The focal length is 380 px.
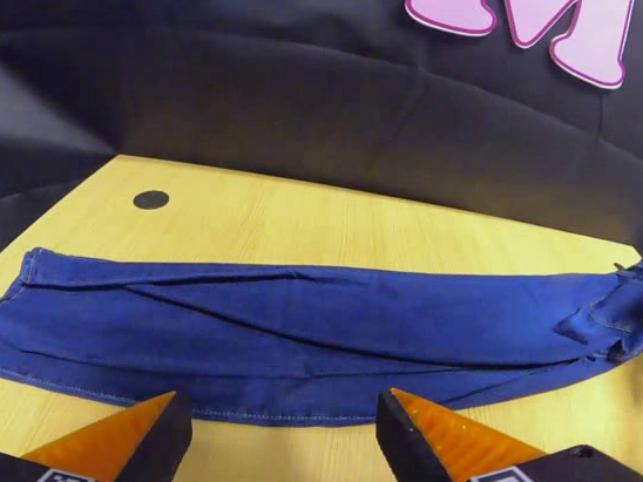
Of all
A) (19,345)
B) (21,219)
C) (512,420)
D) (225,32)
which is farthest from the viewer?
(21,219)

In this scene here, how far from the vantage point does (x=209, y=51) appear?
416 mm

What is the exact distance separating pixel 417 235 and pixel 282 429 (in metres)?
0.40

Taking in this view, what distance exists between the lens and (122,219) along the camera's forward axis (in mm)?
478

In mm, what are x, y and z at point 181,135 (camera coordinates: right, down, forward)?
(-225, -195, 556)

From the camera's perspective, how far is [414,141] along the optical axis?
1.740 feet

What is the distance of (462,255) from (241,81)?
43.3cm

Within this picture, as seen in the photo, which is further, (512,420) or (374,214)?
(374,214)

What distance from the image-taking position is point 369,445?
262 mm

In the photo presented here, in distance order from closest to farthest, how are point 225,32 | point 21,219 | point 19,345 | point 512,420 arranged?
1. point 19,345
2. point 512,420
3. point 225,32
4. point 21,219

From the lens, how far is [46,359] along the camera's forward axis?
0.25 meters

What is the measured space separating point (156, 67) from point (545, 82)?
21.48 inches

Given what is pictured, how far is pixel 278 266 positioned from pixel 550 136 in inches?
18.40

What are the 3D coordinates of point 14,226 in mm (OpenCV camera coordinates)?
(-574, -26, 534)

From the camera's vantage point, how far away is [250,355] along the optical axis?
1.047ft

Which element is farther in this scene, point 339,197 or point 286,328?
point 339,197

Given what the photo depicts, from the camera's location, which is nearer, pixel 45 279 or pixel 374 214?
pixel 45 279

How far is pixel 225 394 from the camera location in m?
0.28

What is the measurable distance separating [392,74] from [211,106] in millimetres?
263

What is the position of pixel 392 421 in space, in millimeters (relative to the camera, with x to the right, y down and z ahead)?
(30, 81, 132)

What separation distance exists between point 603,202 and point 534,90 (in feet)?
1.12

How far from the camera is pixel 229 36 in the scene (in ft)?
1.30

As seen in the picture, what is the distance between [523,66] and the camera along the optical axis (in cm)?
39.9
